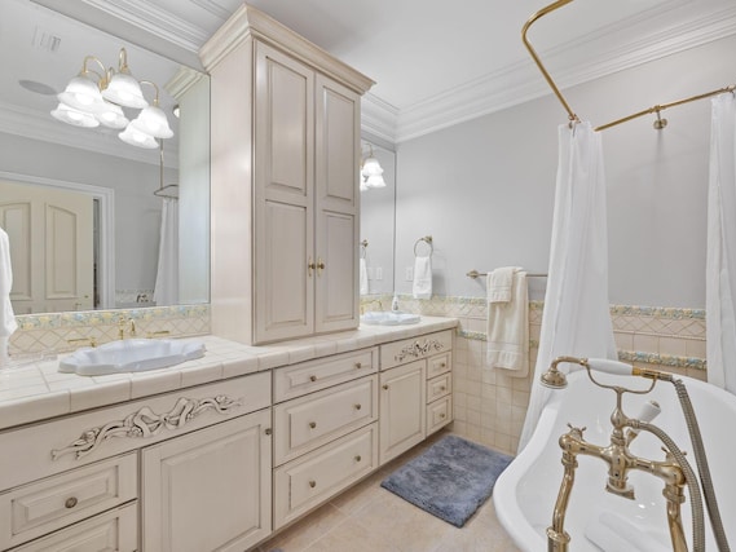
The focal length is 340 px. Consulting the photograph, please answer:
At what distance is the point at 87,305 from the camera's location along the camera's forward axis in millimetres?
1504

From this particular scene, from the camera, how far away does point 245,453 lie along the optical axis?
4.53ft

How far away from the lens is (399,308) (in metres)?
2.98

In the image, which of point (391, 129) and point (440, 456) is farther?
point (391, 129)

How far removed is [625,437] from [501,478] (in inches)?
15.0

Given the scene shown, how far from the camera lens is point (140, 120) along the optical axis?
1.66 meters

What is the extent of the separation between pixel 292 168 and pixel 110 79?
0.93 m

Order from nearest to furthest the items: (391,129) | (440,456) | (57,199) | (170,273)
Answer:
(57,199)
(170,273)
(440,456)
(391,129)

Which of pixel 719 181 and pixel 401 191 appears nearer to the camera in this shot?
pixel 719 181

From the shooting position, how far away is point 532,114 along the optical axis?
2.44 m

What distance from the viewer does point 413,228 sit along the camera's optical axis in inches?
119

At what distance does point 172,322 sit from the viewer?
1.73 m

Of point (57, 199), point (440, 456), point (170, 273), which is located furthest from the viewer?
point (440, 456)

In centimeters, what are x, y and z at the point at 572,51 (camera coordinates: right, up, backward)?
(126, 139, -220)

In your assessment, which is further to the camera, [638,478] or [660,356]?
[660,356]

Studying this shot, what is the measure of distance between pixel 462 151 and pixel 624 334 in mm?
1646

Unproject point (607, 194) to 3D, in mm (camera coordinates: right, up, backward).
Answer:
(1440, 493, -2165)

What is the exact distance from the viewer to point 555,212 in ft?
6.38

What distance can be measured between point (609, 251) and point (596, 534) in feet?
4.91

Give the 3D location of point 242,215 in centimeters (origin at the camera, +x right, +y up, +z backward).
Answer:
(-62, 30, -165)

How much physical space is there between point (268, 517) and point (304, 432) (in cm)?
36

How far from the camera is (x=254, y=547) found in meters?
1.50

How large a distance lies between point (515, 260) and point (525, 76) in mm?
1237
